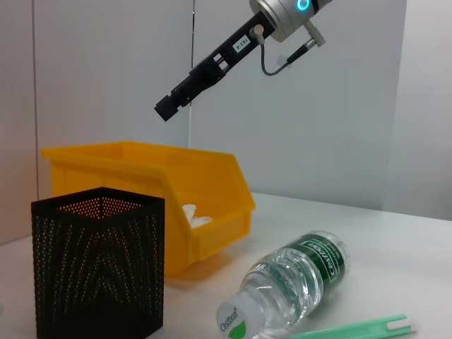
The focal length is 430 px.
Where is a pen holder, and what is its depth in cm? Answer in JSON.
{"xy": [99, 268], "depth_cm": 29.4}
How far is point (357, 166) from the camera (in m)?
0.79
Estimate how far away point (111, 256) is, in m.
0.30
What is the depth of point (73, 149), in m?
0.53
